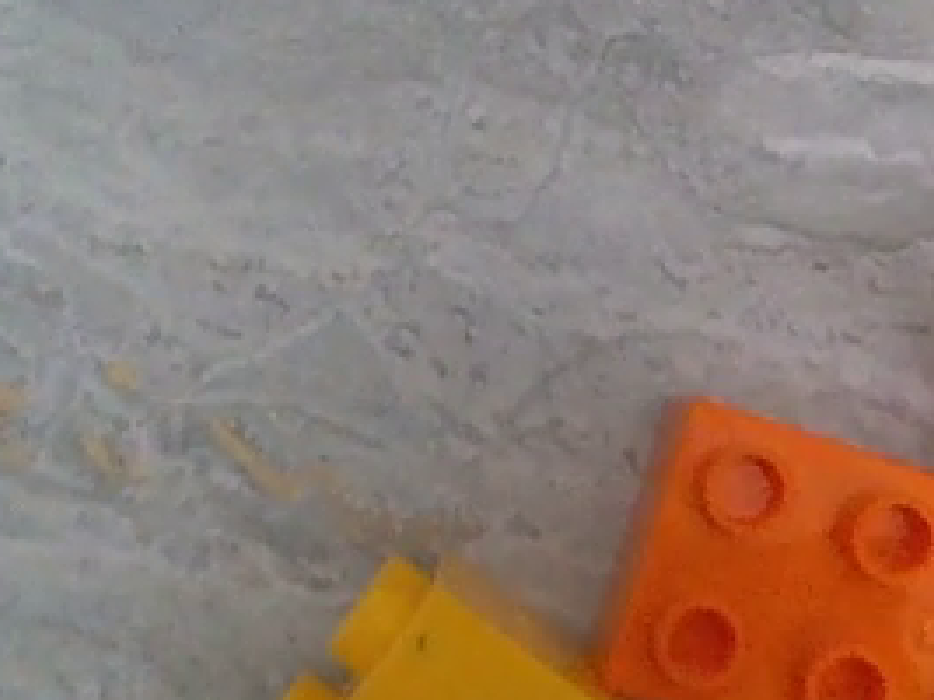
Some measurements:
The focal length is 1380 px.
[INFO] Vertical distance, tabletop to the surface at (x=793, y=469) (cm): 2.3
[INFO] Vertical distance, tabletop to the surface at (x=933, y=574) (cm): 1.9
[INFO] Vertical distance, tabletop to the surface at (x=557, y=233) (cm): 0.0
